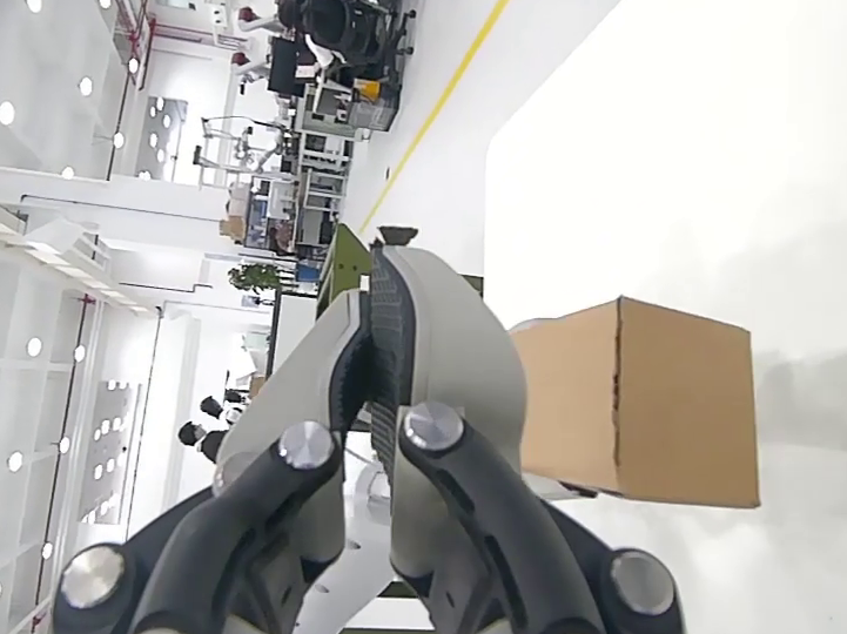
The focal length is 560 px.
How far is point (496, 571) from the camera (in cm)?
7.2
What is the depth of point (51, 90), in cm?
561.1
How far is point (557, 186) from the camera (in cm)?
58.1
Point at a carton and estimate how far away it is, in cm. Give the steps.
Position in the image: (656, 407)
Edge pixels: (629, 298), (639, 501)
Apparent size = sqrt((639 - 629)^2 + (501 - 298)^2) = 203 px
Real size: about 8.2 cm
Depth = focal length * real size / apparent size = 560 * 8.2 / 203 = 22.6 cm
